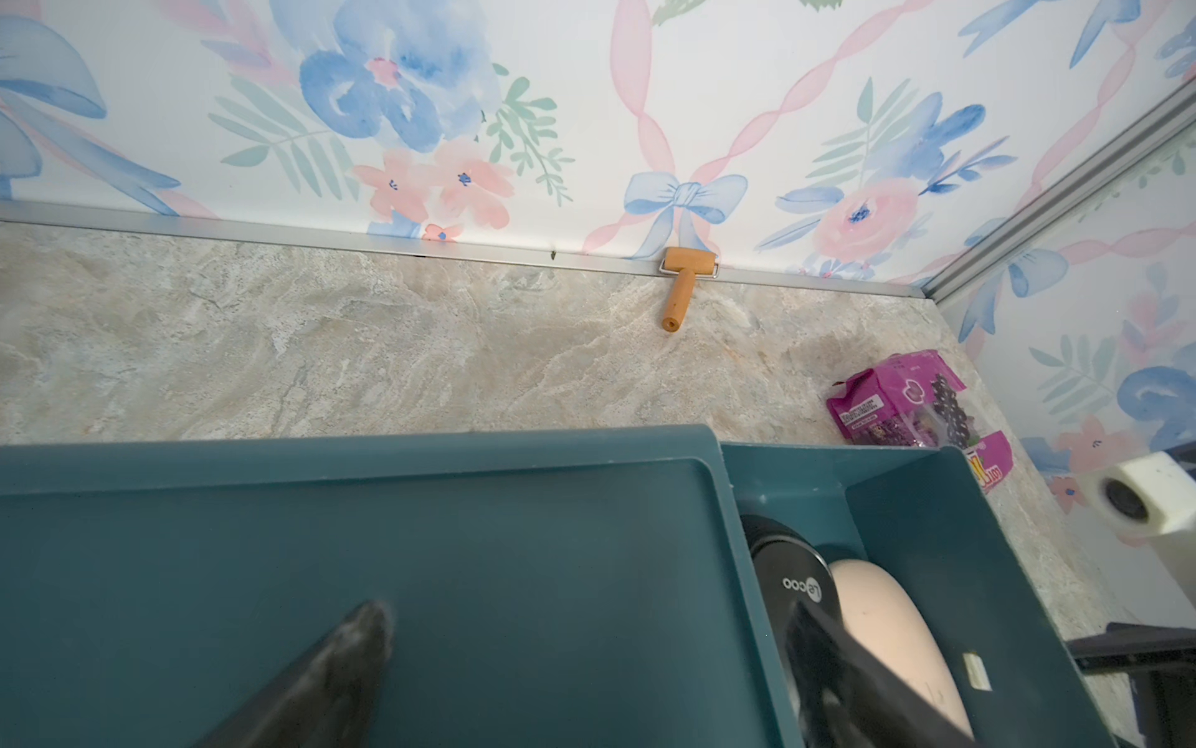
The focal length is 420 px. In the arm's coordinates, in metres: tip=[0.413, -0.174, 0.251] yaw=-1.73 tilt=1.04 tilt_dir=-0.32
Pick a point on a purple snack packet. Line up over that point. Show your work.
Purple snack packet: pixel (894, 406)
Spot straight below the gripper: (573, 622)
Offset right in the image ≈ 0.365 m
Offset up in the image ≈ 0.191 m
Image right, in the arm's axes = (cos(yaw), sin(yaw)) = (cos(-1.73), sin(-1.73)) = (-0.159, -0.987)
Image up, in the arm's axes = (-sin(yaw), cos(yaw)) = (0.987, -0.159)
Move = offset right × image right + offset up × image up = 0.365 × (-0.159, -0.987) + 0.191 × (0.987, -0.159) = (0.130, -0.391) m
Goal = tip + move = (0.413, -0.174) + (0.130, -0.391) = (0.543, -0.565) m
Length of the move = √(0.130² + (-0.391)²) = 0.412 m
Lined up before moving (within 0.02 m)? 0.412 ≥ 0.02, so no
